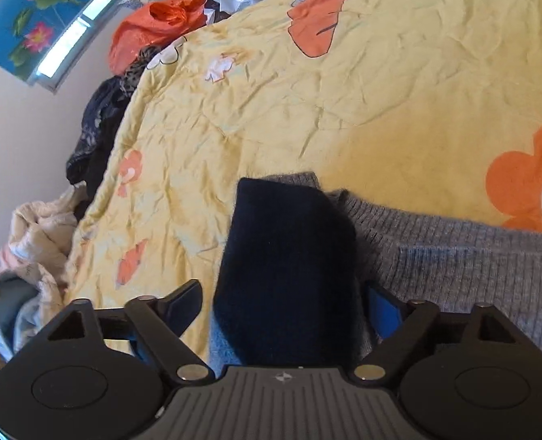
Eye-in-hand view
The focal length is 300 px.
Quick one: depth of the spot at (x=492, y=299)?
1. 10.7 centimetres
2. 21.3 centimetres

1. 10.7 centimetres

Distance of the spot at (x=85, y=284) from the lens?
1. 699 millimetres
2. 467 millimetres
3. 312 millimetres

2. 467 millimetres

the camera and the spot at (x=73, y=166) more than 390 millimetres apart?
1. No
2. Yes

2. Yes

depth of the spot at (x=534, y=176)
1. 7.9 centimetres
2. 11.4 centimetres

2. 11.4 centimetres

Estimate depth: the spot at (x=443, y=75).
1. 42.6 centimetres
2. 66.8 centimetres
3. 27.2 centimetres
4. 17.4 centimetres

4. 17.4 centimetres

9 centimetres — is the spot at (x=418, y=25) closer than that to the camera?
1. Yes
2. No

2. No

